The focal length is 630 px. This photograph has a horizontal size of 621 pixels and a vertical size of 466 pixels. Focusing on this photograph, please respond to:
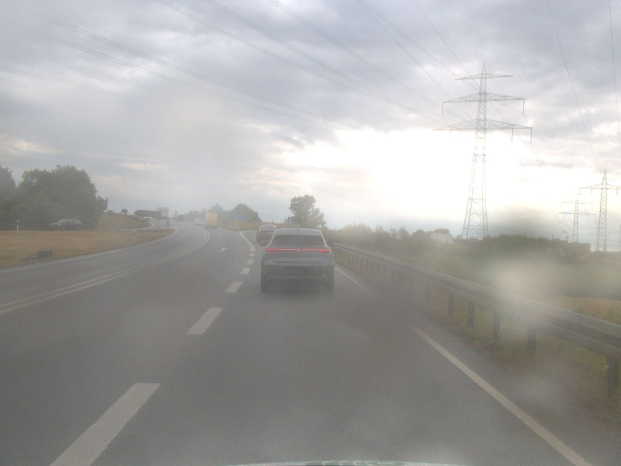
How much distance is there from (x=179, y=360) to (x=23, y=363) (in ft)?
5.84

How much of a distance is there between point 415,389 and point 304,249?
785 cm

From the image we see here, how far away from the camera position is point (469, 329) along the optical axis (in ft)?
33.1

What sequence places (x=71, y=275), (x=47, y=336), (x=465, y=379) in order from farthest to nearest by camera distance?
1. (x=71, y=275)
2. (x=47, y=336)
3. (x=465, y=379)

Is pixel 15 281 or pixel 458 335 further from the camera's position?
pixel 15 281

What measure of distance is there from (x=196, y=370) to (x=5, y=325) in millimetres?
4850

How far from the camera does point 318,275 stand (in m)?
13.7

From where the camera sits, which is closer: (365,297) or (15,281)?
(365,297)

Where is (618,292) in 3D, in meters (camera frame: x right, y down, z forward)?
(24.40, 4.48, 49.20)

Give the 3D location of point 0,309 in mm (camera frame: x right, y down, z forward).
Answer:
(-5826, 1374, 11887)

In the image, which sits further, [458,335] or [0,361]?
[458,335]

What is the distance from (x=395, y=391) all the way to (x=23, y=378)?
379cm

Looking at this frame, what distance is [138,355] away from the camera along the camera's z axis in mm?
7692

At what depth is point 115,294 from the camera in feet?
47.7

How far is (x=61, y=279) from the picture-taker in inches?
706

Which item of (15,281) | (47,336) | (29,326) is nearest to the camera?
(47,336)

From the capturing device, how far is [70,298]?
44.4ft

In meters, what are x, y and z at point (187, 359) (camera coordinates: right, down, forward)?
(-1.45, 1.42, 7.42)

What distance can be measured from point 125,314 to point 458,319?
5.99 m

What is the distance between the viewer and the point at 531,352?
7.83 m

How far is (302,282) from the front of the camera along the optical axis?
1377cm

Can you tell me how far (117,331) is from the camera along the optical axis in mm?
9487

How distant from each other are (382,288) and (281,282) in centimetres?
364
